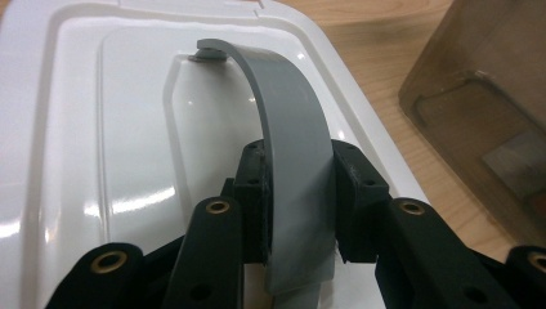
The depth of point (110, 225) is 9 cm.
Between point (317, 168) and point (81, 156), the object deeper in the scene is point (81, 156).
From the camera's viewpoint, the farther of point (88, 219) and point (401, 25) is point (401, 25).
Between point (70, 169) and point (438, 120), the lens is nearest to point (70, 169).
